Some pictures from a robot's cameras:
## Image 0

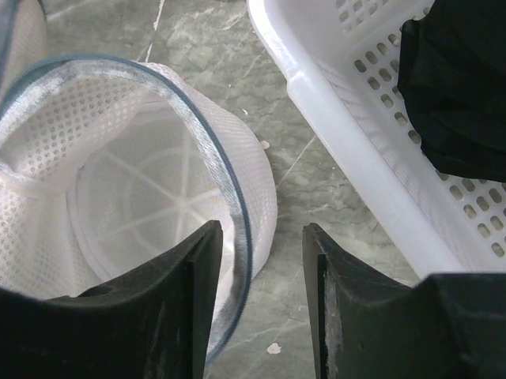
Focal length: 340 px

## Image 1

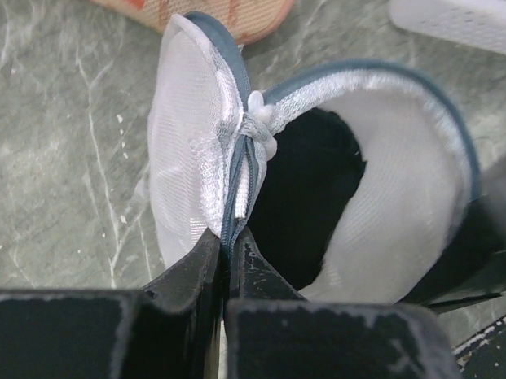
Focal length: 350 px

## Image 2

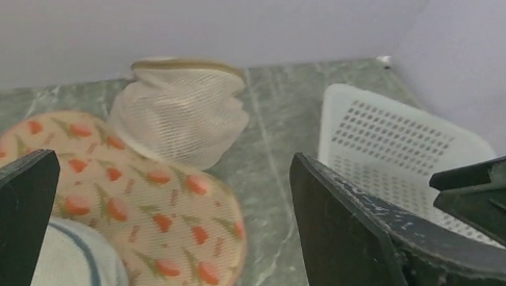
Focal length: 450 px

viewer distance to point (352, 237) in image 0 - 25.1 cm.
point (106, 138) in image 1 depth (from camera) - 28.4 cm.
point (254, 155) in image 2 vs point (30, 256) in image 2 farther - Point (254, 155) in image 2.
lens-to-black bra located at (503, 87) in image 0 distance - 17.9 cm.
